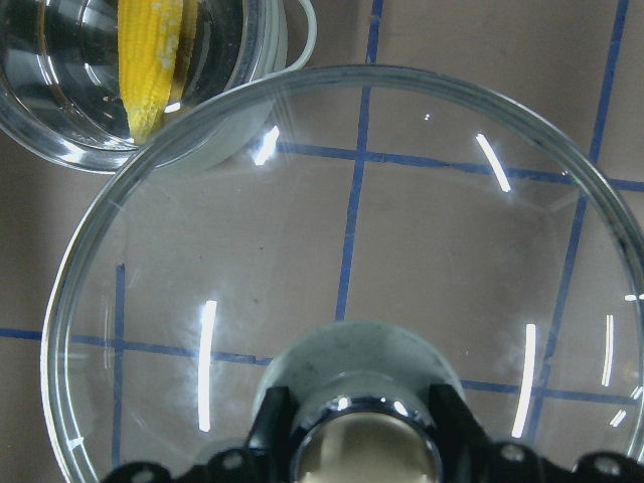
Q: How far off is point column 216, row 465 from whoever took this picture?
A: 10.5 cm
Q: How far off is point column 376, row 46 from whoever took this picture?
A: 46.2 cm
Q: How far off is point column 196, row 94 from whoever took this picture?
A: 43.6 cm
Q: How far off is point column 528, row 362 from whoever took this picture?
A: 51.7 cm
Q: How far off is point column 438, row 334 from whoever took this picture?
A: 51.4 cm
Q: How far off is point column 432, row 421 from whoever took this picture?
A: 12.9 cm
